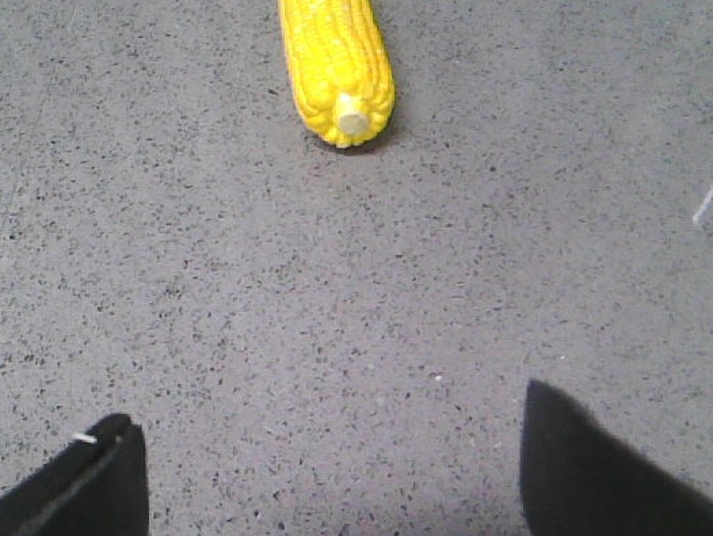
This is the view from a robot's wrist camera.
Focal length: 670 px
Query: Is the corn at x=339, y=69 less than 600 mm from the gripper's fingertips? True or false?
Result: True
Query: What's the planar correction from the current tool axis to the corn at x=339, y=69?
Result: Right by 2 mm, then up by 51 mm
